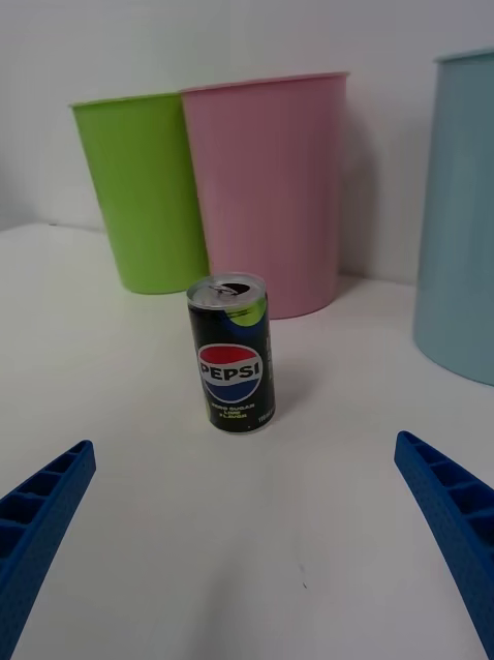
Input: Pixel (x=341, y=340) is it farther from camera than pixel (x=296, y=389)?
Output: Yes.
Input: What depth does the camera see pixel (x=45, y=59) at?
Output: Approximately 0.632 m.
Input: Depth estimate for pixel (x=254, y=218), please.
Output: Approximately 0.379 m.
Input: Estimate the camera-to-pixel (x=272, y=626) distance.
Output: It's 0.182 m away.
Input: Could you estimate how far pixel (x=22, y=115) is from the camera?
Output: It's about 0.731 m away.
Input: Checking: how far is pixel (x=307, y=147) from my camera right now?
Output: About 0.353 m.
